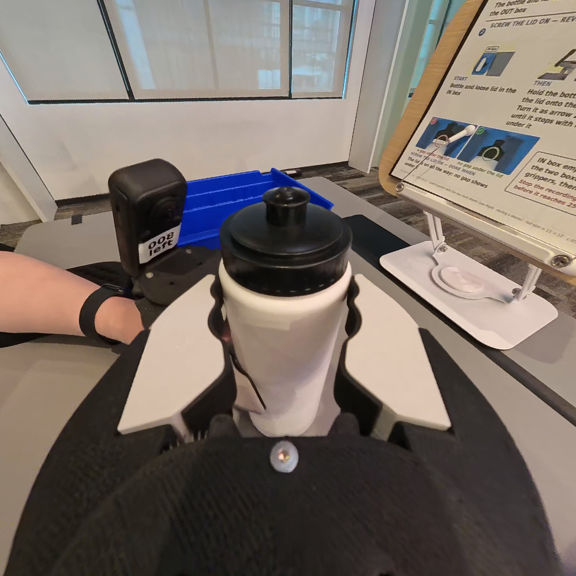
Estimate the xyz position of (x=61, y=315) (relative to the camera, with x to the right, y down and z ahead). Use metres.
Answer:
(-0.252, 0.031, 0.269)

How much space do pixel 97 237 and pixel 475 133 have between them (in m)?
0.649

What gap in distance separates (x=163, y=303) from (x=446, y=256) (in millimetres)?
475

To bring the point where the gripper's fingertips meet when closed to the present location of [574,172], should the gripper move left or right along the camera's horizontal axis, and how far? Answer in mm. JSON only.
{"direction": "right", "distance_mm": 260}

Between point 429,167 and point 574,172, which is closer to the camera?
point 574,172

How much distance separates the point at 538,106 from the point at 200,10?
9.561 ft

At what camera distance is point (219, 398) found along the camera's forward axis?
0.071m

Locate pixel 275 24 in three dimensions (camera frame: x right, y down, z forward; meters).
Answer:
(-0.114, -2.469, 2.264)

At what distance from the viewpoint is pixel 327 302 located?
0.113 m

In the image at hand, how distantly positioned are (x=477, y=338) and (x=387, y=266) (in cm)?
16.8

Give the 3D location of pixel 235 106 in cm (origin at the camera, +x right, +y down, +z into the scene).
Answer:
(-53.2, -182.1, 242.7)

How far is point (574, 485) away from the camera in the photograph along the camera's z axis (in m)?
0.208

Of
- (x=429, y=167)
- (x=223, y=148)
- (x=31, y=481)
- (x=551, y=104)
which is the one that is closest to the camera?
(x=31, y=481)

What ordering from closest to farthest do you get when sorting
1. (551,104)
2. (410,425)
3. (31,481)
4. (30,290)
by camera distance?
(410,425) < (31,481) < (551,104) < (30,290)

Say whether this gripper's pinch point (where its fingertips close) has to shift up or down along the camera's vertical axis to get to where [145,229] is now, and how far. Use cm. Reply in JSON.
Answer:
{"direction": "up", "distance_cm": 3.4}

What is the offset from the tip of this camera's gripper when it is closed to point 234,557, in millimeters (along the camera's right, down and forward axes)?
(-7, 49, -107)

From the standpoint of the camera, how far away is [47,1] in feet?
5.382

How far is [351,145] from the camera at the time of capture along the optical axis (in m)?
3.277

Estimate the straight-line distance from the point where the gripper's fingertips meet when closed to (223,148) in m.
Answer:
2.945

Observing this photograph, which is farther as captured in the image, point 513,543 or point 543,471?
point 543,471

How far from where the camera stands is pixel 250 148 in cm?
271.7

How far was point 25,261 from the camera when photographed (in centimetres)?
28.9

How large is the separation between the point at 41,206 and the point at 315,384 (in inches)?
108.85

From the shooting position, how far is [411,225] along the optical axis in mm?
2114

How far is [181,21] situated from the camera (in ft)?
6.504

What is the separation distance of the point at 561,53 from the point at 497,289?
0.924 ft
